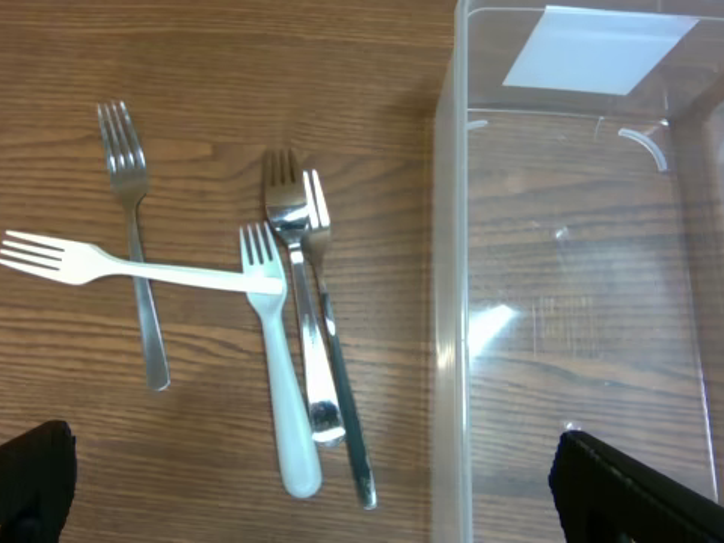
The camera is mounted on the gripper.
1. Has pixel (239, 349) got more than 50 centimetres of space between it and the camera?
No.
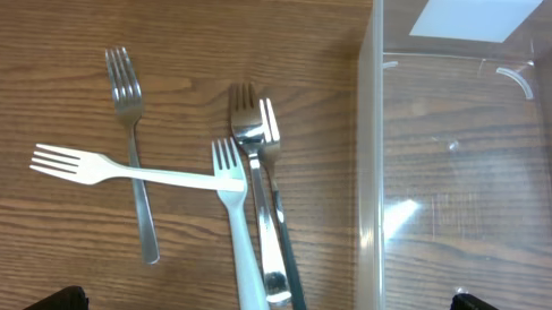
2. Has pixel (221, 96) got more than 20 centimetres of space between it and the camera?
Yes.
